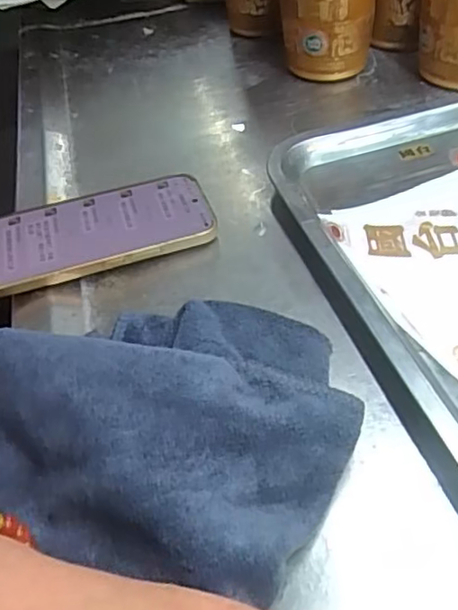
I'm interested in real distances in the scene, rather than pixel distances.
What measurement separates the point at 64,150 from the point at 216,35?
0.824 ft

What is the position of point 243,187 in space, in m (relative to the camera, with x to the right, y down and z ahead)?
(0.011, -0.087, 0.441)

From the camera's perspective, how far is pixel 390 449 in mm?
300

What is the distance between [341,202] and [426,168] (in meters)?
0.083

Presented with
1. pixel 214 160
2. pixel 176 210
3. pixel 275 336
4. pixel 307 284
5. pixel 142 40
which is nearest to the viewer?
pixel 275 336

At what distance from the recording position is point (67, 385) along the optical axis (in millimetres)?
283

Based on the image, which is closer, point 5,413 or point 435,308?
point 5,413

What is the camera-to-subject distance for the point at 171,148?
0.493m

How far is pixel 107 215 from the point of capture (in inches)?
16.31

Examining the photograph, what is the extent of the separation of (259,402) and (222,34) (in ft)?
1.648

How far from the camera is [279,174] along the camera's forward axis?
1.403 ft

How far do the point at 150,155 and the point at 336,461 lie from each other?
1.023 feet

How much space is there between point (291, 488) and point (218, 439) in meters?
0.036

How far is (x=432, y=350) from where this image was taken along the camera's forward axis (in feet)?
1.084

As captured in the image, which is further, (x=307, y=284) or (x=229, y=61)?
(x=229, y=61)

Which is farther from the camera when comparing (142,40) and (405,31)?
(142,40)

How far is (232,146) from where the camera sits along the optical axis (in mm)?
485

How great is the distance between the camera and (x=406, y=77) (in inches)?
21.12

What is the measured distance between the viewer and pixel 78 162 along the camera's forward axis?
0.496 metres

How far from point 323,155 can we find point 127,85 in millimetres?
251

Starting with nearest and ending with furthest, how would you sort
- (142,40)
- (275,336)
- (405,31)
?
(275,336)
(405,31)
(142,40)

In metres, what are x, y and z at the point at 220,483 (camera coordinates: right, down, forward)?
(-0.003, 0.071, 0.256)

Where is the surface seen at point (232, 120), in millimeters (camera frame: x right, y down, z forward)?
(3, -162, 517)
